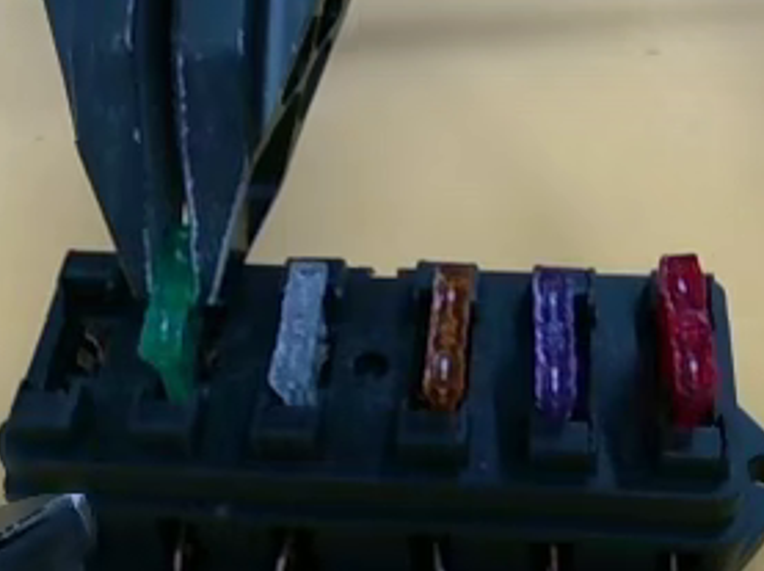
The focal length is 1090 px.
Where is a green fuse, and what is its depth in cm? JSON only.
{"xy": [172, 318], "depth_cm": 12.8}
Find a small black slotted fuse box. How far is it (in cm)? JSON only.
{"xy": [434, 456], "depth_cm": 12.7}
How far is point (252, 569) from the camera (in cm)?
14.1
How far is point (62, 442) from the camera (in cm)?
13.1
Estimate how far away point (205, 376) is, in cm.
13.5
